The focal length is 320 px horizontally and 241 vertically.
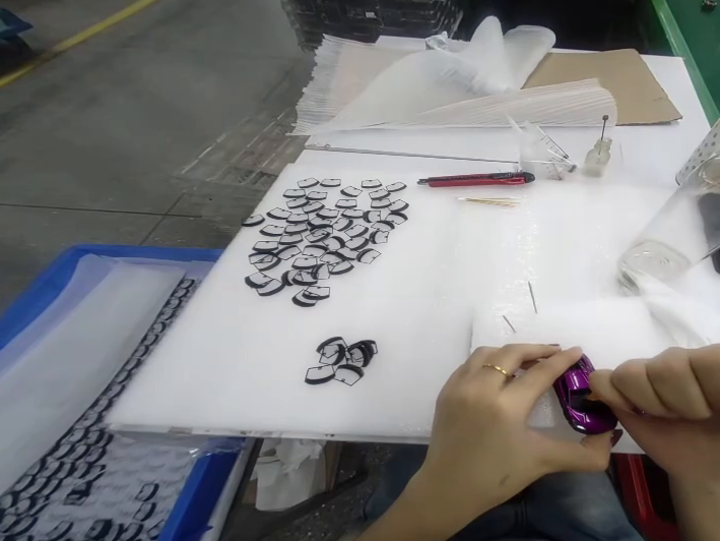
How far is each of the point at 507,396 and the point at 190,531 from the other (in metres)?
0.48

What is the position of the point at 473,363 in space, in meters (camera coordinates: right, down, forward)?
(0.066, 0.077, 0.189)

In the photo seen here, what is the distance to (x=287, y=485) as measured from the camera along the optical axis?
28.47 inches

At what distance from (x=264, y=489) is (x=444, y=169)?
34.31 inches

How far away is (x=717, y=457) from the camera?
0.08 meters

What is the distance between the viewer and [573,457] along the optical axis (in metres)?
0.13

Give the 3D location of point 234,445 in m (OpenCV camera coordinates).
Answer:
(-0.125, 0.244, 0.396)

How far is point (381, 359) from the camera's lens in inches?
10.98

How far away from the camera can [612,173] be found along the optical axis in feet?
1.15

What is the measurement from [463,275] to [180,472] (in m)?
0.52

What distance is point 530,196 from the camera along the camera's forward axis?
356 mm

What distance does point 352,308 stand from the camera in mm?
324

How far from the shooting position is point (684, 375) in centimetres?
8.7

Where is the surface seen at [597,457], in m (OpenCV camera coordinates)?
(0.113, 0.128, 0.121)

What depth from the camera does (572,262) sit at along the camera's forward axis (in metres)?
0.28
